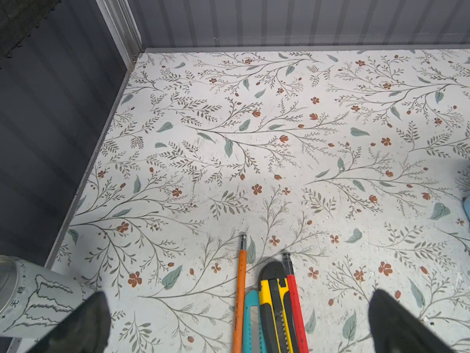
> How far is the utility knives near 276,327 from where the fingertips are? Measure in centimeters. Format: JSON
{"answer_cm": 24.9}
